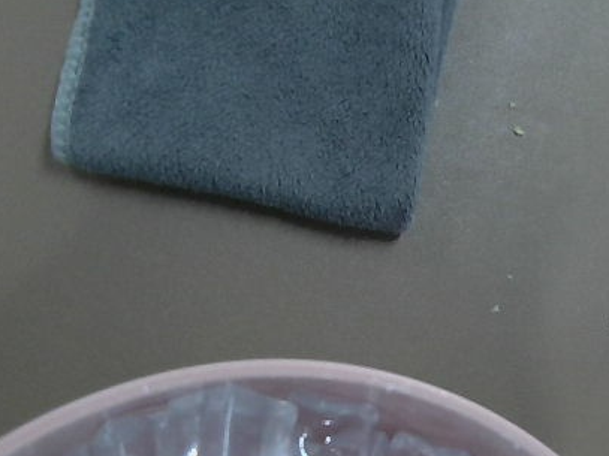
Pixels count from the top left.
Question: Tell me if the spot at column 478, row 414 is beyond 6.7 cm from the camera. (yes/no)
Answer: yes

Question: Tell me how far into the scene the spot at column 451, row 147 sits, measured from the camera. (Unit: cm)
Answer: 25.7

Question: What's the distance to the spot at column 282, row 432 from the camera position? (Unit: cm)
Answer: 16.8

